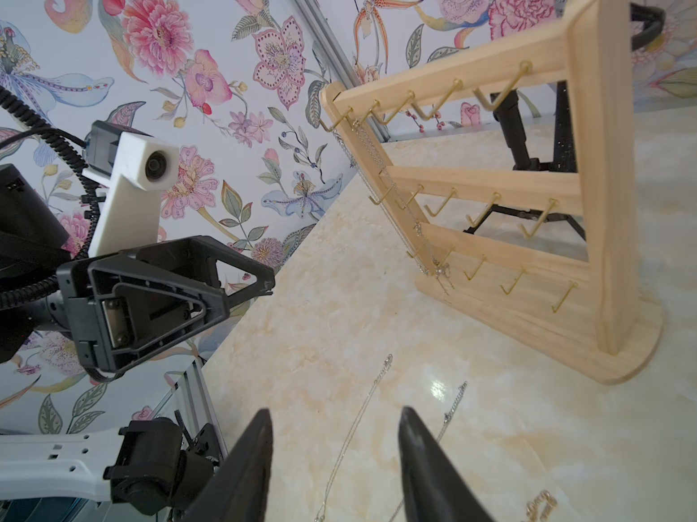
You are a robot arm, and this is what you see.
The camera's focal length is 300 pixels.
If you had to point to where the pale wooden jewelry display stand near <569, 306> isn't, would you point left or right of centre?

left

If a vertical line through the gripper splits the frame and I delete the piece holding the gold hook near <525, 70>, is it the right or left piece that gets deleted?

right

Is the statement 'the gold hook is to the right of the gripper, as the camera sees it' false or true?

true

